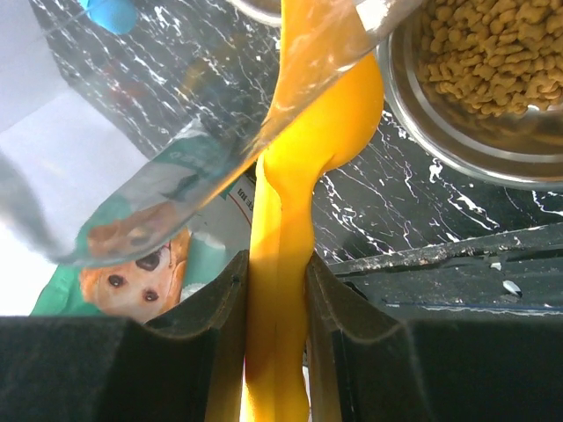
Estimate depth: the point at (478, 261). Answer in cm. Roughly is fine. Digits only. 34
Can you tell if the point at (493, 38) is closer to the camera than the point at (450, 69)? yes
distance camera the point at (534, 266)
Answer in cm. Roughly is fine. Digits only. 30
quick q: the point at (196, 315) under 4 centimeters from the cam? no
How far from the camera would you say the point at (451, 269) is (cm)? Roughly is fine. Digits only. 38
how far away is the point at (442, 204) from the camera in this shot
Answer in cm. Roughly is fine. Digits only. 31
